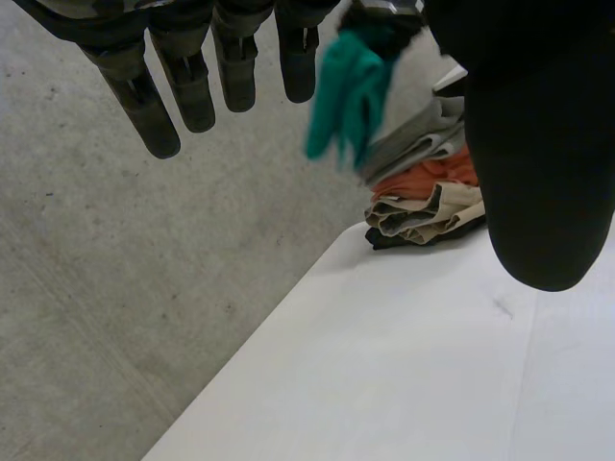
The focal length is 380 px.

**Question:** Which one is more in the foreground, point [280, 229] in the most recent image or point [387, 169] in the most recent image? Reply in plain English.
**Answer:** Should be point [387, 169] in the most recent image.

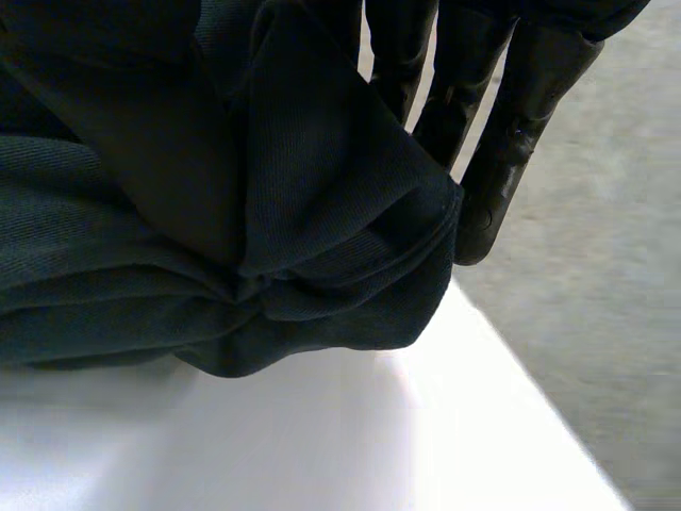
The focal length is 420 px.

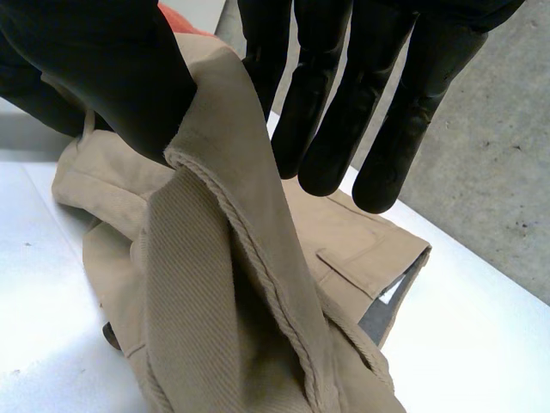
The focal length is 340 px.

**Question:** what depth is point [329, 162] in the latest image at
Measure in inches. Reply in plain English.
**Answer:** I'd say 5 inches.

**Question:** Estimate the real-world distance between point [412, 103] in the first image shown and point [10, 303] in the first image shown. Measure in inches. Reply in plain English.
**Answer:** About 58 inches.

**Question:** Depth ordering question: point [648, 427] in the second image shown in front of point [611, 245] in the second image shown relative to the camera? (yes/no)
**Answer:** no

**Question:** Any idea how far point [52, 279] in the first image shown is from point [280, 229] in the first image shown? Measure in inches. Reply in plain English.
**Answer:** About 19 inches.

